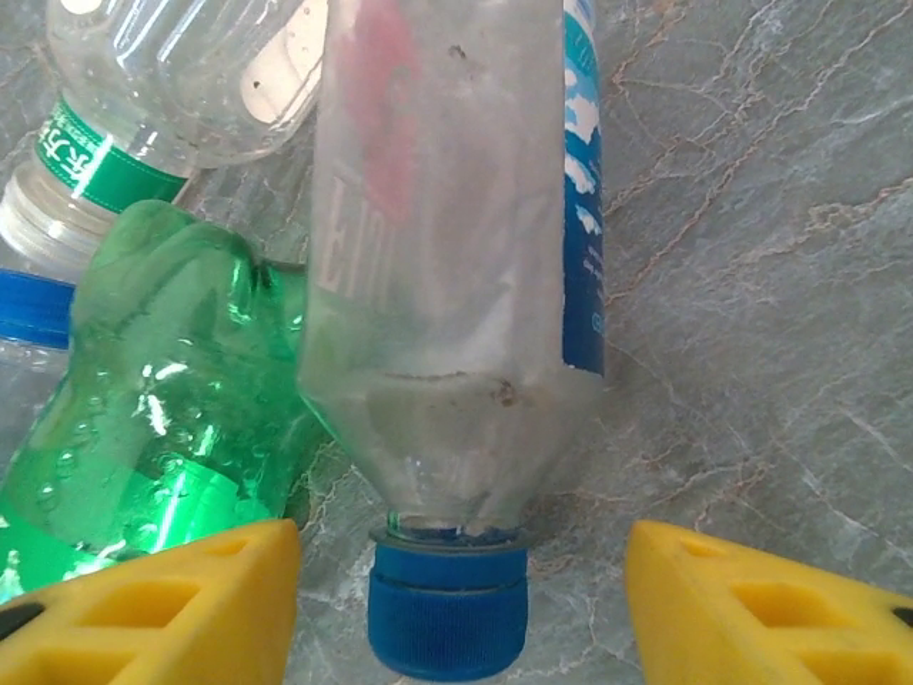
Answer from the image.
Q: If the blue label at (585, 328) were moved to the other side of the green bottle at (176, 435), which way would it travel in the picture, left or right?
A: left
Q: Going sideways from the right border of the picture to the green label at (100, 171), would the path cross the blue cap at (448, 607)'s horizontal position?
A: yes
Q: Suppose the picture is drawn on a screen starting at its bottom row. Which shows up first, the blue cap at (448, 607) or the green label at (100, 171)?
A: the blue cap
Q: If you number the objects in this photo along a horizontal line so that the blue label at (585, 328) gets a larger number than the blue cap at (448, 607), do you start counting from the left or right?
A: left
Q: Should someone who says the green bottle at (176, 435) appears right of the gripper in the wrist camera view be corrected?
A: yes
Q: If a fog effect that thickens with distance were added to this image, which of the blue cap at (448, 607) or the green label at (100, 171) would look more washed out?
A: the green label
